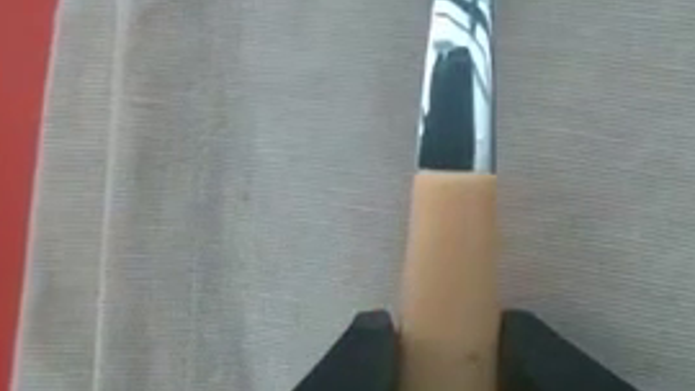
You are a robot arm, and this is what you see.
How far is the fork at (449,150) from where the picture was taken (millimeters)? 97
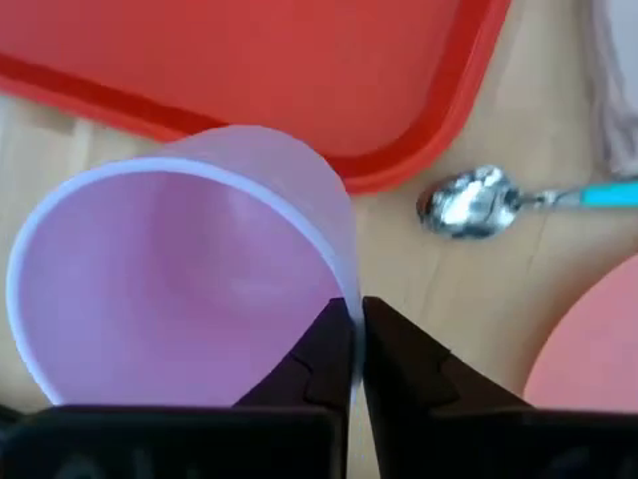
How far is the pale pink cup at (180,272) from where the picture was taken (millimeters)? 147
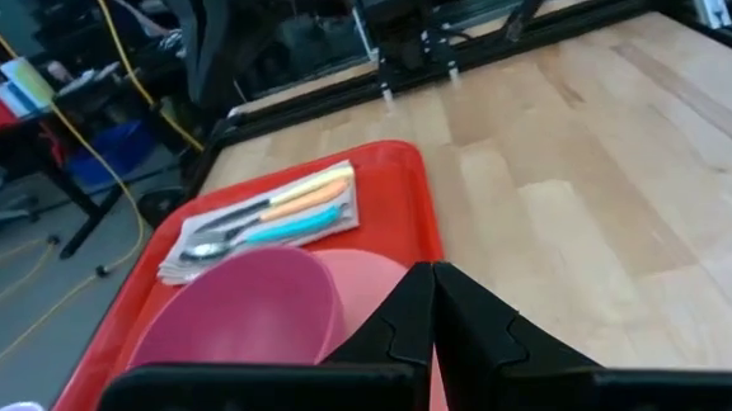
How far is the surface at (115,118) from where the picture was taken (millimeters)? 3095
